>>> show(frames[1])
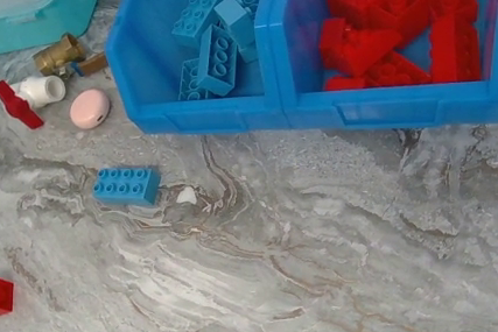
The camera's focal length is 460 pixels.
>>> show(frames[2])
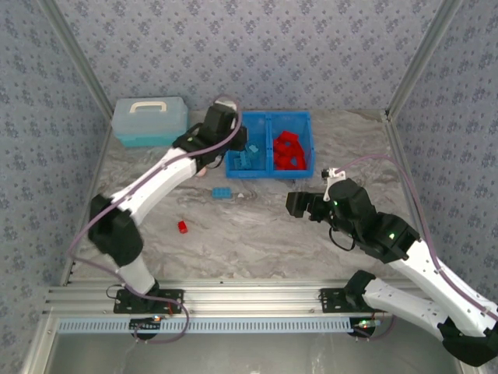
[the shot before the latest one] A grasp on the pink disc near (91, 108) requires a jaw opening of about 0.051 m.
